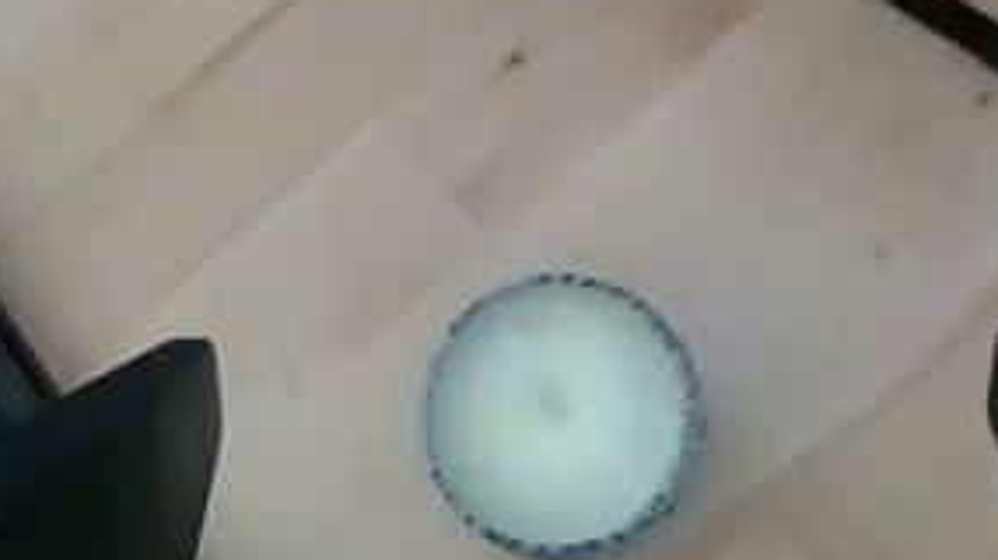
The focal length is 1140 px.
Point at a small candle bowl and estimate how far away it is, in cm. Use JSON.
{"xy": [562, 418], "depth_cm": 25.1}
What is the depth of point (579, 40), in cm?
30.3
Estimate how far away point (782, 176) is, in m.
0.283
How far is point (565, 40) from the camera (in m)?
0.304
